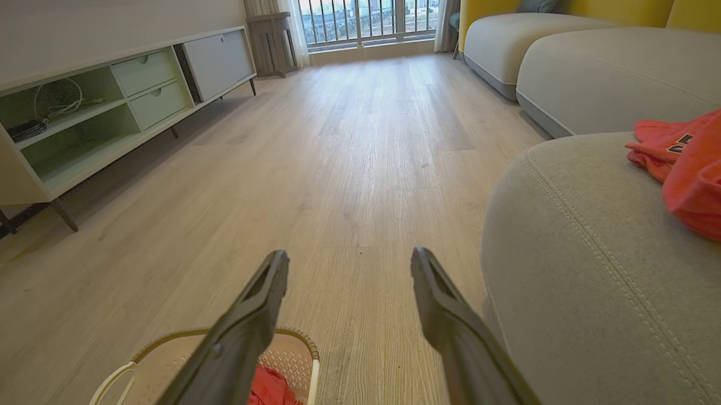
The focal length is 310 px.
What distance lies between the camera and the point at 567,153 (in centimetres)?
43.5

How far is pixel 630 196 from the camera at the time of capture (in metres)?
0.330

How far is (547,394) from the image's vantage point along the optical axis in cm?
33.6

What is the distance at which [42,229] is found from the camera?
3.688 feet

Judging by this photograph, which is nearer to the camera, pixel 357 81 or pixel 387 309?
pixel 387 309

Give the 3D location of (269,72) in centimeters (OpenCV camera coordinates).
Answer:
(-100.2, -142.4, 339.3)

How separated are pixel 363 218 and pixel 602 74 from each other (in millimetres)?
815

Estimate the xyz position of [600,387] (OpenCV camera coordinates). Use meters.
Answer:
(0.199, 0.153, 0.256)

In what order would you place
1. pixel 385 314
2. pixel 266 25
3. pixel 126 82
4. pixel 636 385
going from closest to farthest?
pixel 636 385, pixel 385 314, pixel 126 82, pixel 266 25

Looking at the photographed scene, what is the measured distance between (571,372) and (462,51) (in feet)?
9.437

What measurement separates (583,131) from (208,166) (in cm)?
150.1

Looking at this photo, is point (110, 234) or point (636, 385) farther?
point (110, 234)

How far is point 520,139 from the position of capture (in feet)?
4.357

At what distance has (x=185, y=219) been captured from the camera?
1074 mm

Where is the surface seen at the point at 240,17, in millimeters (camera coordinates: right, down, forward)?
(-1194, -1847, 3048)

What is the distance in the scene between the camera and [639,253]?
0.907 feet

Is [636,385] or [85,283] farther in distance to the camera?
[85,283]

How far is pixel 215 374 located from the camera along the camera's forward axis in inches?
2.62

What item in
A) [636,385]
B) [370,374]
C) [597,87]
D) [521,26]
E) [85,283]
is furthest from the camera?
[521,26]

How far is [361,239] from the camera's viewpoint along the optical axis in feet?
2.906

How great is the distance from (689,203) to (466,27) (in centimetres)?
287.5

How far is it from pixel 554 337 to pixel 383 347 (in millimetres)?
342

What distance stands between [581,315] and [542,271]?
3.06 inches
